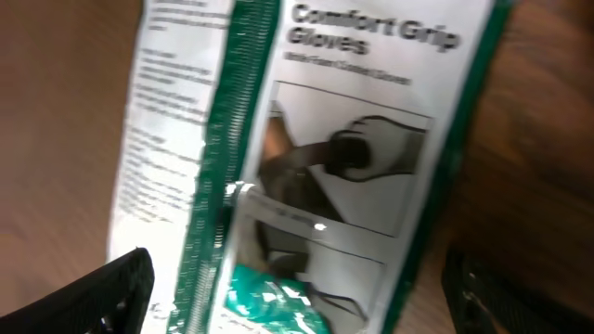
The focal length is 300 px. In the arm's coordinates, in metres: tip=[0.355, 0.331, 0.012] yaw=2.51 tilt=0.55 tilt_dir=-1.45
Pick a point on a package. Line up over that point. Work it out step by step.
Package: pixel (302, 97)
Going straight down, the gripper lands at: (306, 264)
Gap right in the image ≈ -0.001 m
Gap up in the image ≈ 0.057 m
Image right, in the arm's axes = (cos(yaw), sin(yaw)) = (cos(2.51), sin(2.51)) = (-0.807, 0.590)
Image up, in the arm's axes = (-sin(yaw), cos(yaw)) = (-0.590, -0.807)
Move = gap right × image right + gap up × image up = -0.001 × (-0.807, 0.590) + 0.057 × (-0.590, -0.807) = (-0.033, -0.047) m
New position = tip + move = (0.355, 0.331) + (-0.033, -0.047) = (0.322, 0.284) m
Length of the move = √((-0.033)² + (-0.047)²) = 0.057 m
Lined up before the move (within 0.02 m)? 0.057 ≥ 0.02, so no
